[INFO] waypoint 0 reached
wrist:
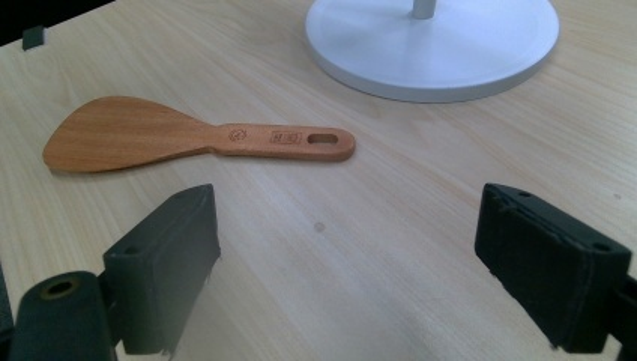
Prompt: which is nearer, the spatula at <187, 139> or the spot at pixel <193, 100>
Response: the spatula at <187, 139>

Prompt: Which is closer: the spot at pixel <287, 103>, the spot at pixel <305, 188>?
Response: the spot at pixel <305, 188>

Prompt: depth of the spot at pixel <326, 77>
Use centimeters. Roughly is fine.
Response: roughly 26 cm

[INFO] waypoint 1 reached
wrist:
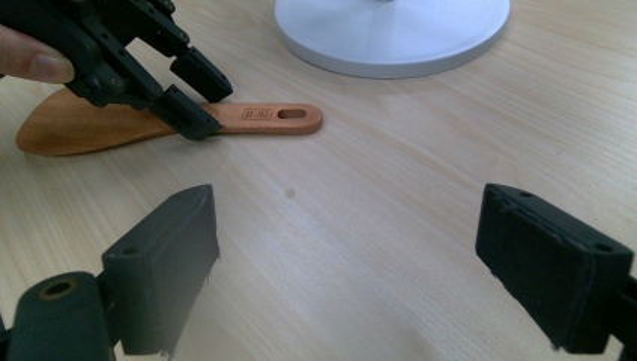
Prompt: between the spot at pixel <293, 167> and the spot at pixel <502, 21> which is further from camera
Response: the spot at pixel <502, 21>

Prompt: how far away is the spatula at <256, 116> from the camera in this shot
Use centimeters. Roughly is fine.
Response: roughly 22 cm

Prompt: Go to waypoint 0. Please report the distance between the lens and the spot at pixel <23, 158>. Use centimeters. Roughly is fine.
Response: roughly 24 cm

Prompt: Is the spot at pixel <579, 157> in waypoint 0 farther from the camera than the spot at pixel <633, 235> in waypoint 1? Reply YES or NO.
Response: YES

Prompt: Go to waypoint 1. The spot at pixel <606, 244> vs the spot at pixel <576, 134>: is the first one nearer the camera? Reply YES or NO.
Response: YES

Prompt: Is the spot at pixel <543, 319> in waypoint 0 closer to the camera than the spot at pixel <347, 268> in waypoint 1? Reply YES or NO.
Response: YES

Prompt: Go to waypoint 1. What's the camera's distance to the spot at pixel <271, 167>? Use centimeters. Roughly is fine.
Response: roughly 21 cm

